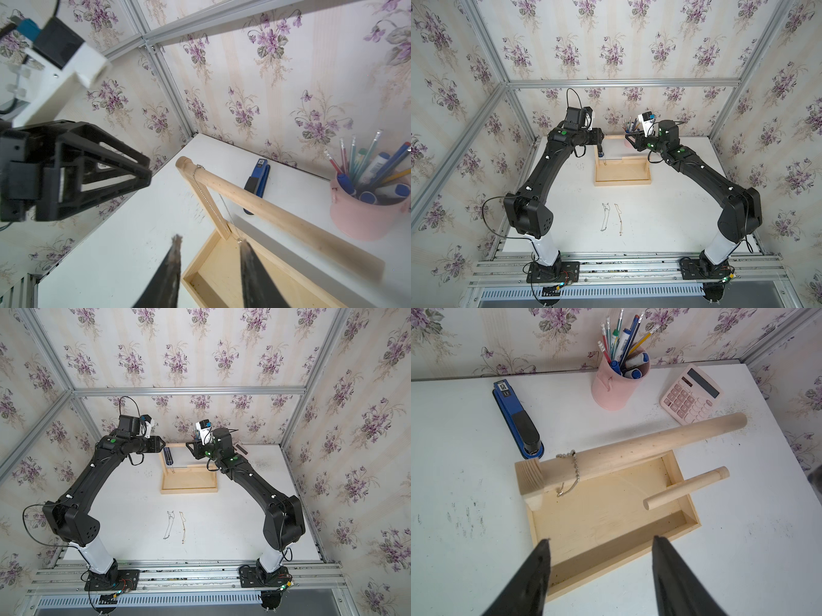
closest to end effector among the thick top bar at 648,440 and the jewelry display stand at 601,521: The thick top bar.
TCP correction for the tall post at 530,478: Left by 50 millimetres, up by 1 millimetre.
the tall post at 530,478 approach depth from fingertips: 46 millimetres.
